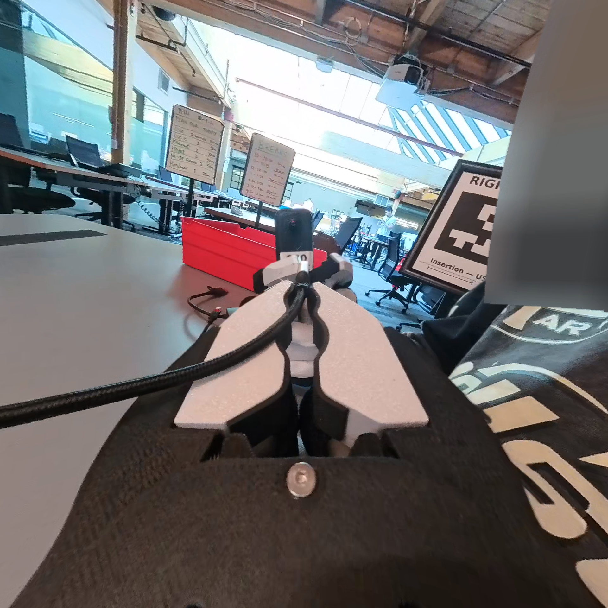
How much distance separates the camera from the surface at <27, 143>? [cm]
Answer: 385.8
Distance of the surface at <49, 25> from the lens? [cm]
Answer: 369.8
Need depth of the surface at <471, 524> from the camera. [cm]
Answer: 4.4
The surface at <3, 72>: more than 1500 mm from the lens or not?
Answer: yes
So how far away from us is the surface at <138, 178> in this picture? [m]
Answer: 2.797
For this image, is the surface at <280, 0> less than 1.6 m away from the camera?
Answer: no
